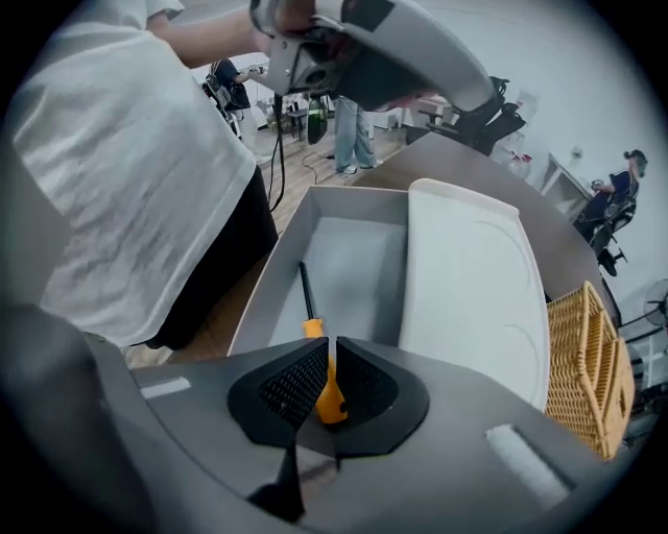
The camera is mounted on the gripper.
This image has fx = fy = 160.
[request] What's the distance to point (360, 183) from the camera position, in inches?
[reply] It's about 10.6 in away.
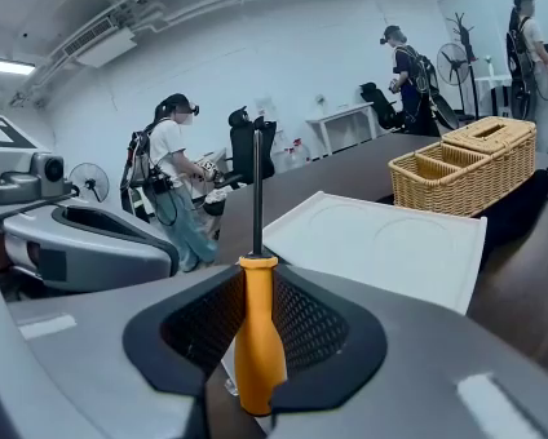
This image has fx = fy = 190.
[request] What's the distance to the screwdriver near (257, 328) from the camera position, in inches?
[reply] It's about 4.4 in away.
